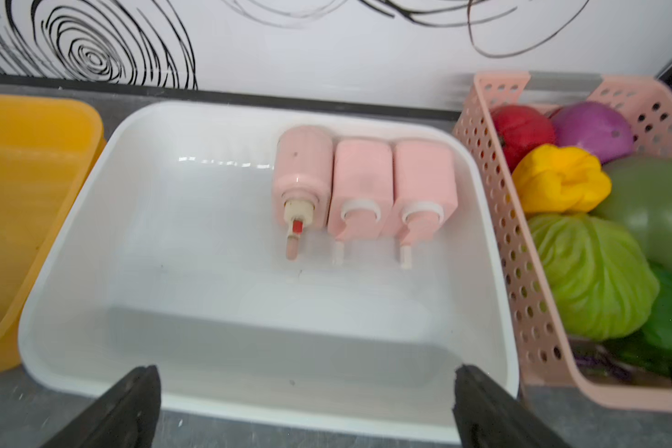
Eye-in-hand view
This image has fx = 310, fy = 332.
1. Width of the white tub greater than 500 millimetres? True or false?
False
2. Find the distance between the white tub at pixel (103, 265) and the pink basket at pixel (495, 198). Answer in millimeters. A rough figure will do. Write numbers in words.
Three hundred seventy-one millimetres
